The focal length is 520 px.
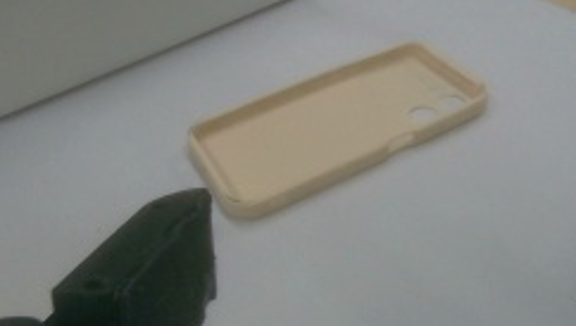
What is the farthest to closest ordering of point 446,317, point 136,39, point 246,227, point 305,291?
point 136,39 → point 246,227 → point 305,291 → point 446,317

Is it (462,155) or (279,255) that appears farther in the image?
(462,155)

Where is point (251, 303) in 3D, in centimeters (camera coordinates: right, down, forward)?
(-1.5, 6.1, 22.7)

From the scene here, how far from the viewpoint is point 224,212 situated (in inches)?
10.61

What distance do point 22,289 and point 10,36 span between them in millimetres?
158

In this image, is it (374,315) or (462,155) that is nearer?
(374,315)

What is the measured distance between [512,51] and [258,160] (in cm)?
19.3

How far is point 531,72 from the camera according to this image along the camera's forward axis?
321 mm

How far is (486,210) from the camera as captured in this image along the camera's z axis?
24.4 centimetres

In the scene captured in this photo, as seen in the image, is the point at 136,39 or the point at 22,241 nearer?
the point at 22,241

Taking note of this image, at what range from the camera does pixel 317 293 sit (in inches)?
8.86

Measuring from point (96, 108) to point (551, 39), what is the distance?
1.023ft

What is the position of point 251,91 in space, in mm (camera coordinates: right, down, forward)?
(-23, -46, 346)

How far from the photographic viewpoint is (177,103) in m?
0.345

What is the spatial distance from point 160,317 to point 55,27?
12.19 inches

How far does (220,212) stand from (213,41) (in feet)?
0.570

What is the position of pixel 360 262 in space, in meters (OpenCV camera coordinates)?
(0.034, 0.046, 0.233)

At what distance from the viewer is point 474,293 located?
0.696 ft

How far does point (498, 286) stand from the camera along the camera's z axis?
213 mm

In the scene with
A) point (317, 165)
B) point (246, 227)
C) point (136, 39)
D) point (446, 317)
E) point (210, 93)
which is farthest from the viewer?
point (136, 39)

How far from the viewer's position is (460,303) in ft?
0.690

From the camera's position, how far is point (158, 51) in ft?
1.268

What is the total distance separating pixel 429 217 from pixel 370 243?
1.30 inches
